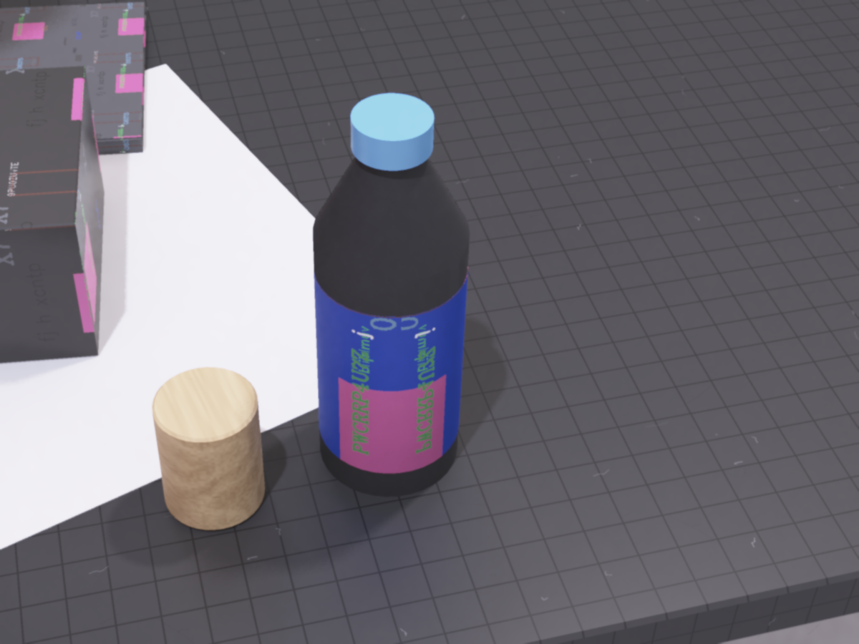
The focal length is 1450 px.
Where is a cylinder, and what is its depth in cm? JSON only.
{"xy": [209, 447], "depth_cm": 56.7}
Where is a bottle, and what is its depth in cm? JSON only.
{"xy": [390, 306], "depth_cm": 54.6}
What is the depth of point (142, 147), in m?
0.795
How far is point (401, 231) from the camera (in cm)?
53.3
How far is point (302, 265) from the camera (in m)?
0.729
